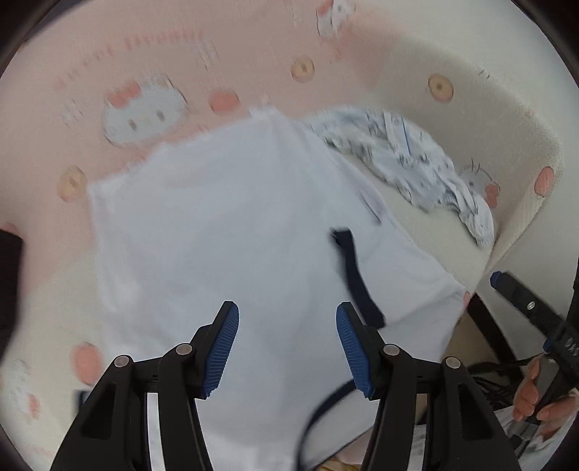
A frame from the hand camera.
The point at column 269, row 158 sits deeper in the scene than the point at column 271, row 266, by 0.074m.
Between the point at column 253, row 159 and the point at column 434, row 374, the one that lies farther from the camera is the point at column 253, row 159.
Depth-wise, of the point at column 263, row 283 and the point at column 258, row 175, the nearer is the point at column 263, row 283.
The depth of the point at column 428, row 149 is 0.281m.
